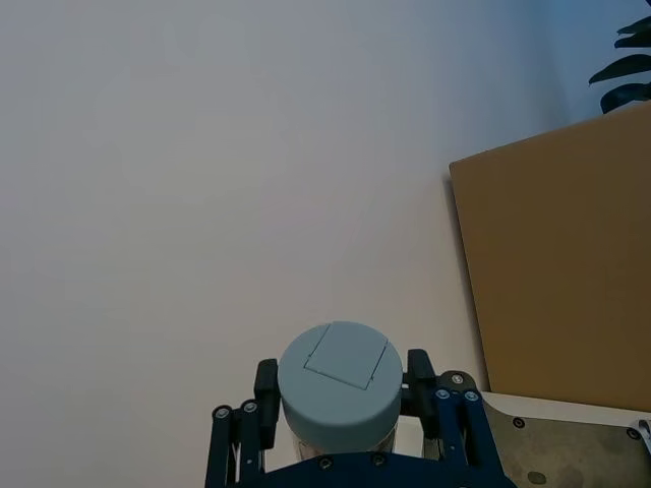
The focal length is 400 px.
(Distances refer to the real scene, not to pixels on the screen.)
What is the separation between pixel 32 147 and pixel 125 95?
0.11 meters

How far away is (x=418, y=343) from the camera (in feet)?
2.48

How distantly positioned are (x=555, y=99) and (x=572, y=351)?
136.8 cm

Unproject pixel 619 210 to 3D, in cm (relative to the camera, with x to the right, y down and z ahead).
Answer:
(52.5, -4.8, 71.1)

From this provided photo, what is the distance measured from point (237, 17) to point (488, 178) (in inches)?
22.71

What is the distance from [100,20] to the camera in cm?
42.6

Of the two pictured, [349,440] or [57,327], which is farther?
[57,327]

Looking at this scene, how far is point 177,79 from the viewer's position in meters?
0.48

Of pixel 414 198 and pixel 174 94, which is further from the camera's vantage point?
pixel 414 198

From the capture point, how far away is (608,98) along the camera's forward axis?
1.80 m

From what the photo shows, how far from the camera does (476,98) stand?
1.12 metres

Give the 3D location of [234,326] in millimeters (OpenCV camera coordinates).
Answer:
(-115, 110, 496)

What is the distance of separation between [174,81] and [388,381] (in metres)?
0.45

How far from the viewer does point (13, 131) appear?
363 mm

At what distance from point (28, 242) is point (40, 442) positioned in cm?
17.7

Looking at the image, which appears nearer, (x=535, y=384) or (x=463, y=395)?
(x=463, y=395)

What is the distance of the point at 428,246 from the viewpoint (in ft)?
2.72

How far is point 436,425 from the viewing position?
15.5 centimetres

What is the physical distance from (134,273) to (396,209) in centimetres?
49.2

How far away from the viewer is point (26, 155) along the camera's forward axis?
0.37 meters

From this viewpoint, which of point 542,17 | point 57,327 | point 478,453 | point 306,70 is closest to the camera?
point 478,453

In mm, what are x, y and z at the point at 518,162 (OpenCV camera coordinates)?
(386, -153, 807)

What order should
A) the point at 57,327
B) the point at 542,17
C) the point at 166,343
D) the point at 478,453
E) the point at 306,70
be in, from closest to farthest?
the point at 478,453, the point at 57,327, the point at 166,343, the point at 306,70, the point at 542,17
